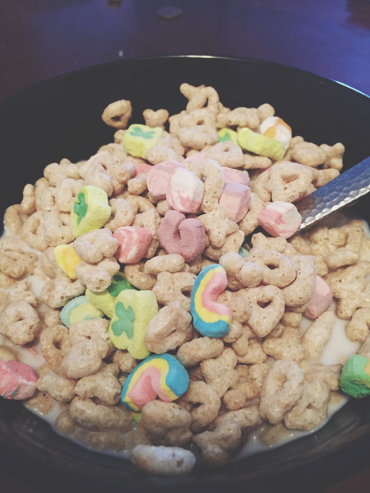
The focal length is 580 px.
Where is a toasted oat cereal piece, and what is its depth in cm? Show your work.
Pixel: (163, 459)
Edges: (130, 456), (195, 463)
Span in the image = sqrt((195 - 130)^2 + (463 - 456)^2) = 65 px
Physical span ≈ 1.4 cm
Depth = focal length * physical span / span in the image = 580 * 1.4 / 65 = 12.5 cm
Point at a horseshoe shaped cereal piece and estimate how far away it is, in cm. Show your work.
Pixel: (207, 304)
Edges: (209, 265), (211, 336)
Span in the image = sqrt((211 - 209)^2 + (336 - 265)^2) = 71 px
Physical span ≈ 1.8 cm
Depth = focal length * physical span / span in the image = 580 * 1.8 / 71 = 14.7 cm
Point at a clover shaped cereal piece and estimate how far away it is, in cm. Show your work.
Pixel: (132, 321)
Edges: (128, 351), (137, 290)
Span in the image = sqrt((137 - 128)^2 + (351 - 290)^2) = 62 px
Physical span ≈ 1.5 cm
Depth = focal length * physical span / span in the image = 580 * 1.5 / 62 = 14.0 cm
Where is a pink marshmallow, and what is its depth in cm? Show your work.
Pixel: (182, 235)
Edges: (163, 219), (201, 252)
Span in the image = sqrt((201 - 163)^2 + (252 - 219)^2) = 50 px
Physical span ≈ 1.3 cm
Depth = focal length * physical span / span in the image = 580 * 1.3 / 50 = 15.1 cm
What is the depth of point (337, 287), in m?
0.16
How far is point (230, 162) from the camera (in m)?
0.17
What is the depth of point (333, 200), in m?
0.17
